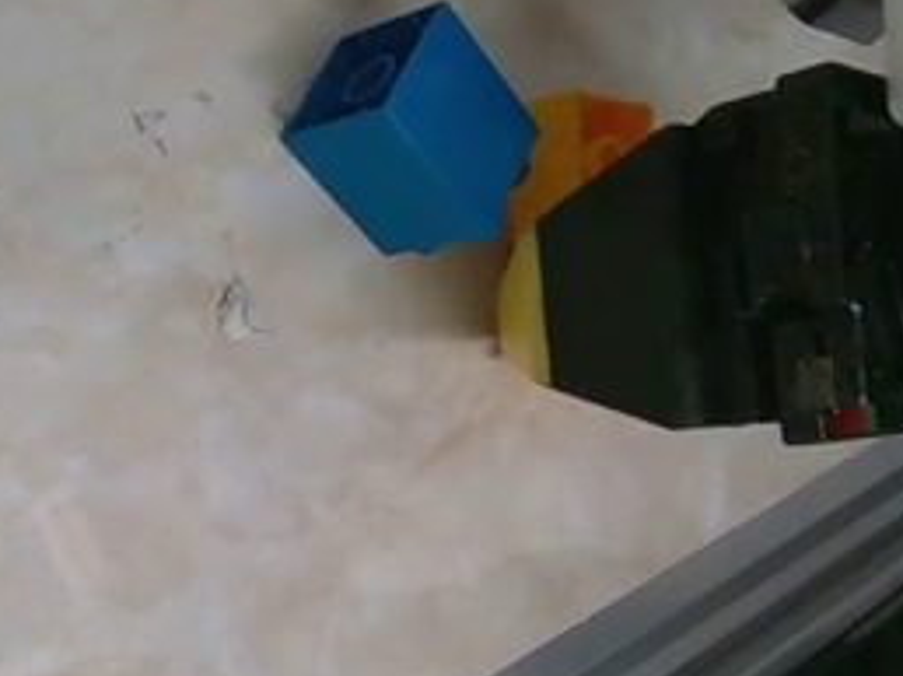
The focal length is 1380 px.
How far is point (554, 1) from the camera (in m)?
0.353
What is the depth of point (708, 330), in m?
0.274
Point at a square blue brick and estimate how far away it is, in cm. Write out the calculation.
Position in the image: (418, 134)
Edges: (341, 47), (503, 227)
Span in pixels = √((503 - 341)² + (227 - 47)²) = 242 px
Physical span ≈ 5.3 cm
Depth = focal length · physical span / span in pixels = 1380 · 5.3 / 242 = 30.2 cm
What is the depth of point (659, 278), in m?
0.276
